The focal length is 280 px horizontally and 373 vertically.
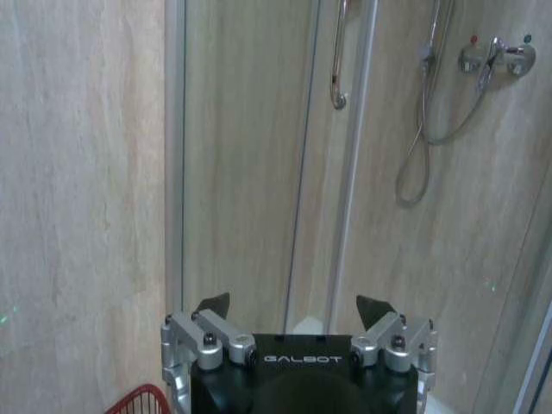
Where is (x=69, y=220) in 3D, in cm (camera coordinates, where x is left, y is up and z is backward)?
(44.4, -1.4, -58.6)

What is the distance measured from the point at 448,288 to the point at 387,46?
29.81 inches

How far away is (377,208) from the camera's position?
123.9 cm

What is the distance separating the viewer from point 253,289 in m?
0.98

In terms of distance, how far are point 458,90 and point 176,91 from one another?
0.94m

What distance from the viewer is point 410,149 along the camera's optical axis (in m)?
1.12

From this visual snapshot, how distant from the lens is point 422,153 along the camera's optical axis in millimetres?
1097

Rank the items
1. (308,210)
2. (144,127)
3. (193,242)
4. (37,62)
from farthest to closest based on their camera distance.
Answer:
1. (308,210)
2. (193,242)
3. (144,127)
4. (37,62)

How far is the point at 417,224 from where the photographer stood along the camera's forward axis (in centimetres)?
113.9

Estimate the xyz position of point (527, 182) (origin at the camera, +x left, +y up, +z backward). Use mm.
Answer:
(-791, 71, -912)

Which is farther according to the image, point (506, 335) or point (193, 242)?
point (506, 335)

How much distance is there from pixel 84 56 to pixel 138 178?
0.695 ft

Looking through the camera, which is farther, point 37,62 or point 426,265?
point 426,265

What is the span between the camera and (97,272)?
2.124ft

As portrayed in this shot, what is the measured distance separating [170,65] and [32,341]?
0.53 m

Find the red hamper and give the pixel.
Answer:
(142, 402)

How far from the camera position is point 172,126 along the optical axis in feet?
2.26

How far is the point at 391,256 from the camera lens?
1.23 metres
